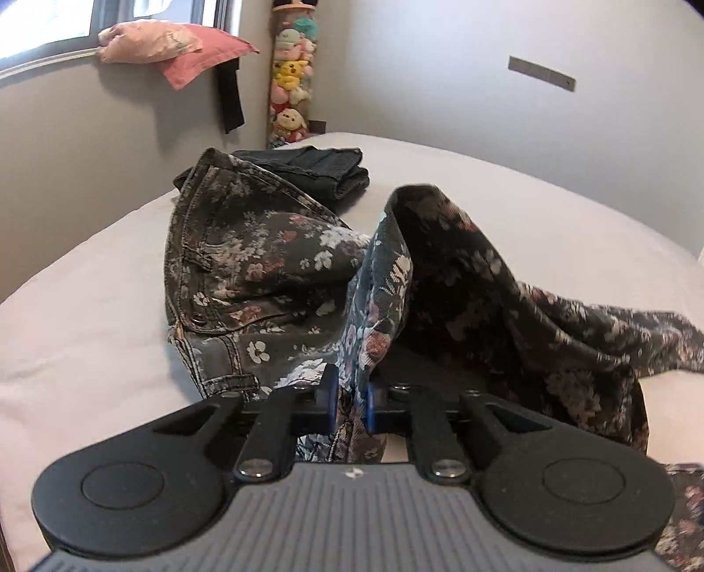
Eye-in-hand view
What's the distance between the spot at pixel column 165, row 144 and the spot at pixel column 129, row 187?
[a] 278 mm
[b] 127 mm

[a]

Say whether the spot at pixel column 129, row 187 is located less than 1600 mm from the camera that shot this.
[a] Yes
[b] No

[a]

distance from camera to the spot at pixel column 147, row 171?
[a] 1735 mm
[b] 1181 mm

[b]

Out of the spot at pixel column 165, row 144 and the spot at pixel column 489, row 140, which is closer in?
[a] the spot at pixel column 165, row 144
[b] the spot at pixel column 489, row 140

[a]

